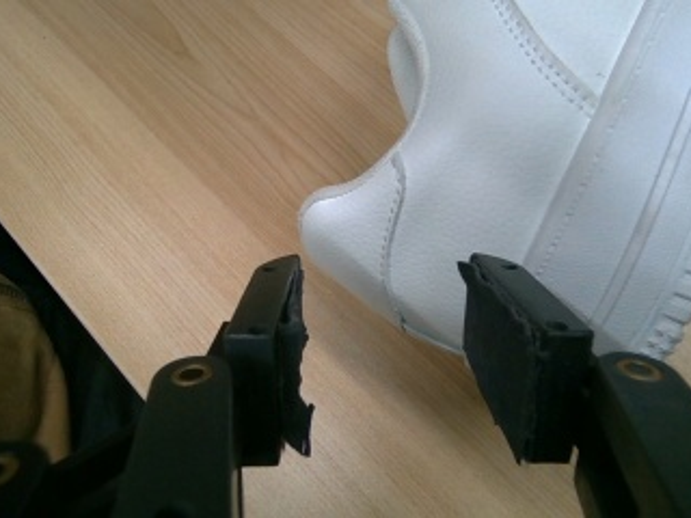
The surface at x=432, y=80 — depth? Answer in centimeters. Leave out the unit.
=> 12.5
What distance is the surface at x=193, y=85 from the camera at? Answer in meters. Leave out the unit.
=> 0.225
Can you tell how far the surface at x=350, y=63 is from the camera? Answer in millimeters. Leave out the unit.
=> 217
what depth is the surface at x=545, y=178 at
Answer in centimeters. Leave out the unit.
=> 11.1
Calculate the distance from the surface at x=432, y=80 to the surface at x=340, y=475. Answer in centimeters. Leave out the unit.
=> 14.3
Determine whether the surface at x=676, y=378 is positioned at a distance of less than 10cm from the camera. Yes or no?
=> yes
